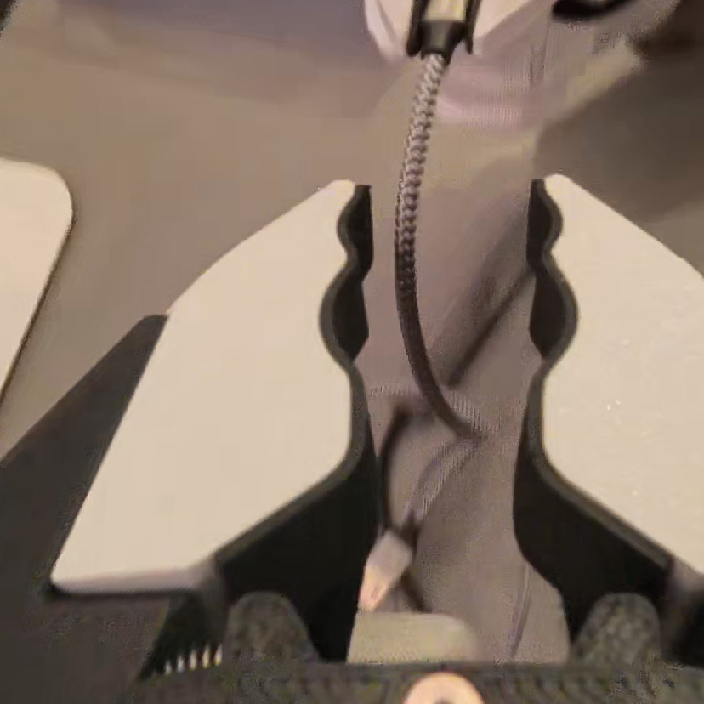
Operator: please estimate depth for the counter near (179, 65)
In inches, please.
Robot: 14.8 in
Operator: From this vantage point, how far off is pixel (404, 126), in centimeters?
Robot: 35.3 cm
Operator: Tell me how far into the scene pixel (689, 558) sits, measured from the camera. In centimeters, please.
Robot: 6.3 cm
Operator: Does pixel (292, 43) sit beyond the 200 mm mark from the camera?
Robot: yep
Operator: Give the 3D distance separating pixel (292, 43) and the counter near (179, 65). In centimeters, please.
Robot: 6.3 cm
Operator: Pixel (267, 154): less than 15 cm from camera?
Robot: nope
